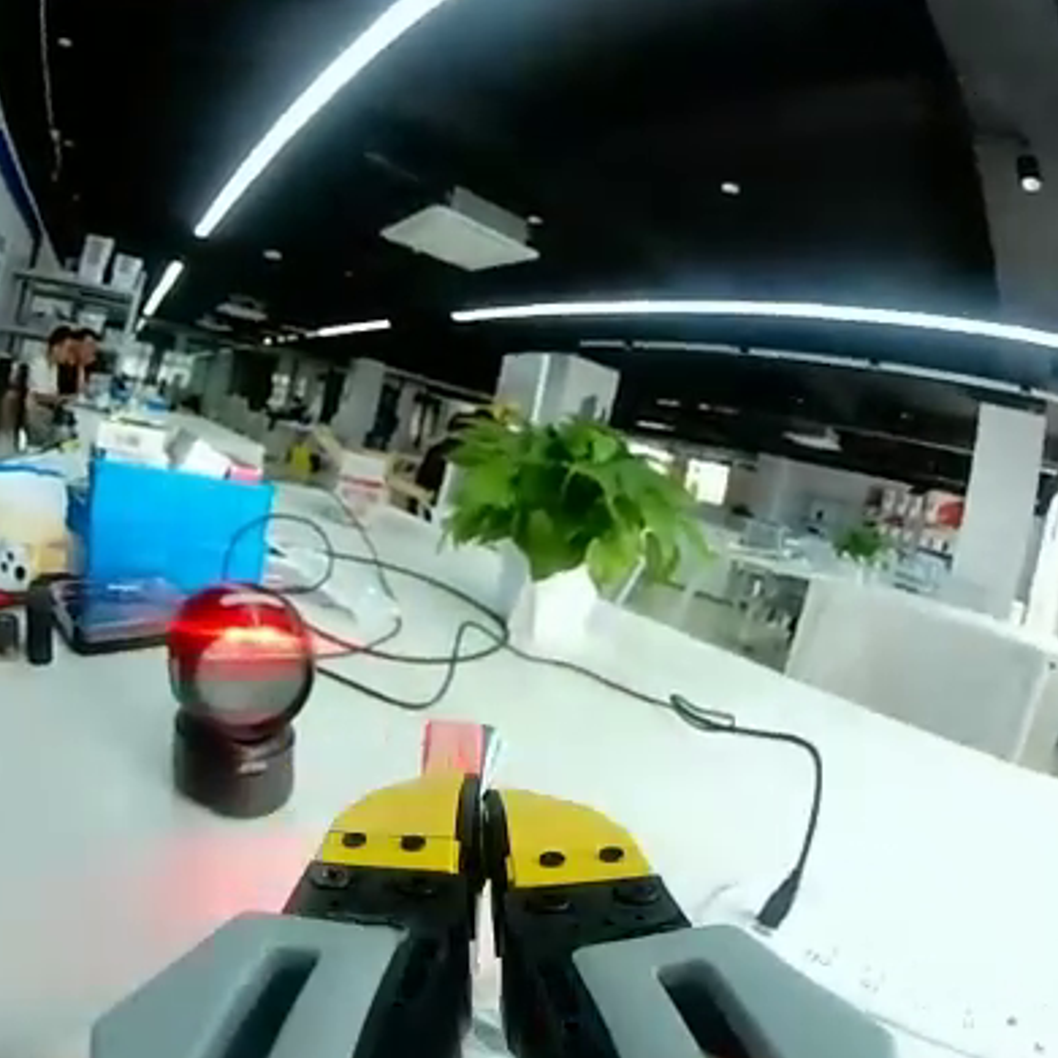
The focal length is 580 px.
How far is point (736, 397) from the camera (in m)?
5.069
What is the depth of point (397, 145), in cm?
304.4
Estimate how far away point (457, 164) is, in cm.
317.8
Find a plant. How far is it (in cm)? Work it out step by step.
Location: (562, 486)
Opposite edges: (454, 503), (693, 503)
Size in pixels = 693 - 454 = 239 px
Real size ~ 31.9 cm
Depth = focal length * real size / size in pixels = 580 * 31.9 / 239 = 77.4 cm
